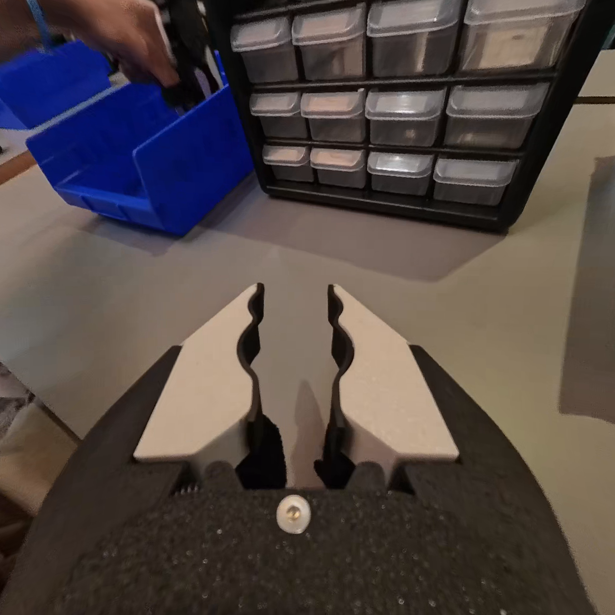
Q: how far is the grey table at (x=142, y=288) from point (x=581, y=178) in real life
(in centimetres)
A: 45.1 centimetres
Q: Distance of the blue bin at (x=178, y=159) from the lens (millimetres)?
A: 300 millimetres
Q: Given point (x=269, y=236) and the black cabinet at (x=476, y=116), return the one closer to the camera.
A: the black cabinet at (x=476, y=116)
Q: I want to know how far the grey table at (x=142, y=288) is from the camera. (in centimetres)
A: 30.1 centimetres
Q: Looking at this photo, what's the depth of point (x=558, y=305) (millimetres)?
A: 213 millimetres
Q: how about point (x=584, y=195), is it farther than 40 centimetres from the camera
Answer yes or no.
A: no
